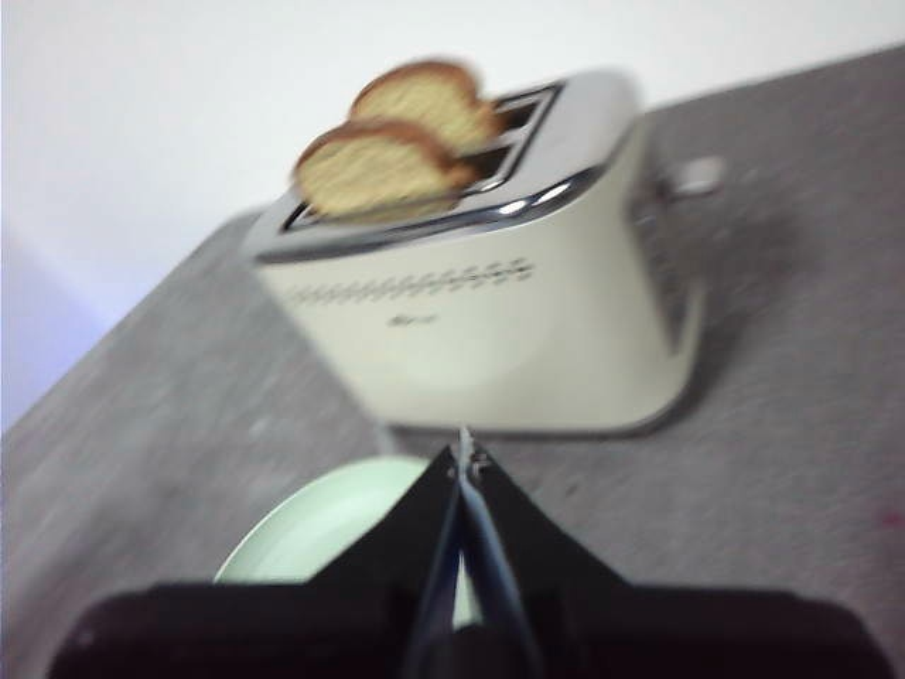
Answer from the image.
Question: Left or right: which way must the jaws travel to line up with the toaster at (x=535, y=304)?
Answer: Right.

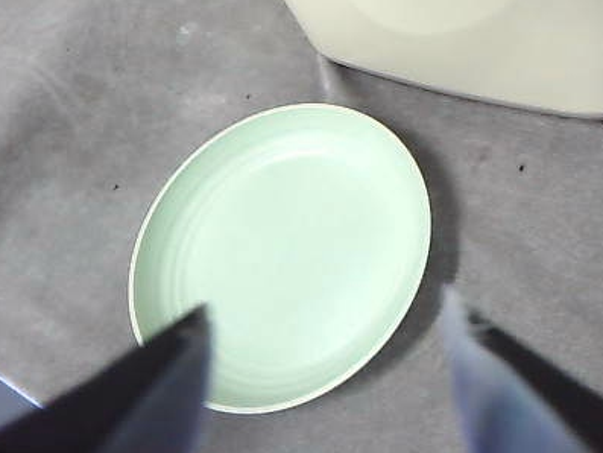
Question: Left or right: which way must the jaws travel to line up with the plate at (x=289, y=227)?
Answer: Left.

